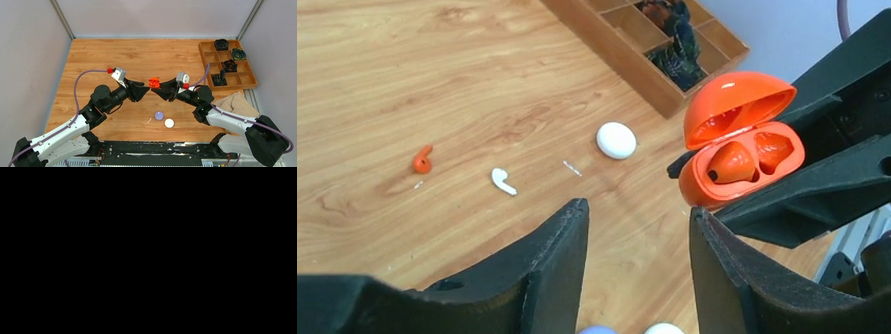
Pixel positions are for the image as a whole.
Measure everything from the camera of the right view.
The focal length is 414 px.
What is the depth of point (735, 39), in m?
0.74
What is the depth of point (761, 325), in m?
0.06
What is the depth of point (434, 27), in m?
0.49
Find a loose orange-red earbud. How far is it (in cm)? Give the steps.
Location: (421, 159)
Opposite edges: (421, 174), (423, 147)
Apparent size = √((423 − 421)² + (174 − 147)²) = 27 px
Real size ≈ 2.6 cm
Depth = focal length × real size ÷ apparent size = 414 × 2.6 ÷ 27 = 39.9 cm
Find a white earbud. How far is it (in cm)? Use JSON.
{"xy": [498, 180], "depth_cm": 40.8}
